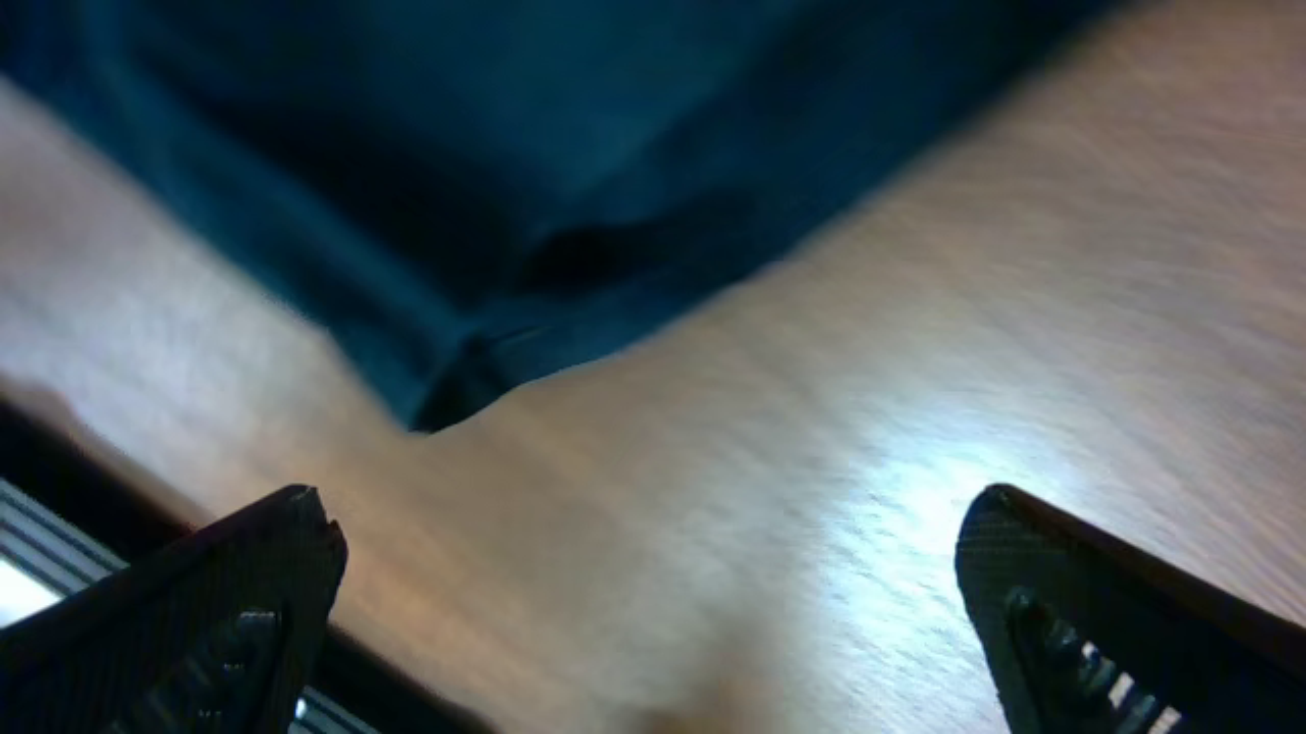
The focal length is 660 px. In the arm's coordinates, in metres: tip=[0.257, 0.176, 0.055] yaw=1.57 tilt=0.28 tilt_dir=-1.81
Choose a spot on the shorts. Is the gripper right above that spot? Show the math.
Shorts: pixel (472, 227)
Where the gripper would land: (730, 405)
Error right in the picture: about -0.063 m
Error up in the picture: about 0.041 m
Picture right, in the arm's axes = (cos(yaw), sin(yaw)) = (cos(1.57), sin(1.57)) = (0.001, 1.000)
Picture up, in the arm's axes = (-sin(yaw), cos(yaw)) = (-1.000, 0.001)
Move = error right * picture right + error up * picture up = -0.063 * (0.001, 1.000) + 0.041 * (-1.000, 0.001) = (-0.041, -0.063) m
New position = tip + move = (0.257, 0.176) + (-0.041, -0.063) = (0.216, 0.113) m
Distance to move = sqrt((-0.041)^2 + (-0.063)^2) = 0.075 m
Lined up (within 0.02 m)? 0.075 >= 0.02, so no
